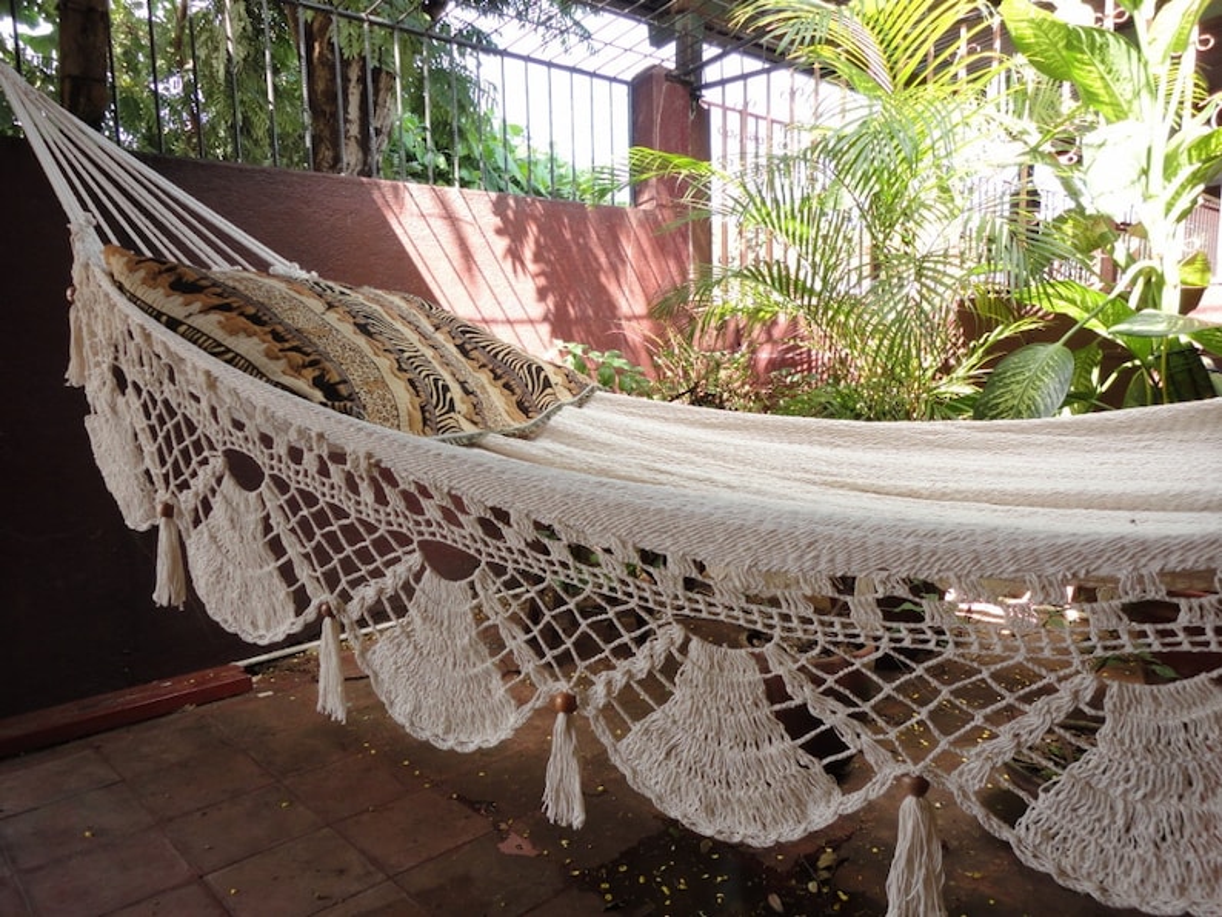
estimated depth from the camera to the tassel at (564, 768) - 113.9 centimetres
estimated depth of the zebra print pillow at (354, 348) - 157.0 centimetres
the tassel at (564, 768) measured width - 3.2 centimetres
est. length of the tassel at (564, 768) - 14.2 centimetres
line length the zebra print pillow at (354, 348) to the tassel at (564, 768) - 72.3 centimetres
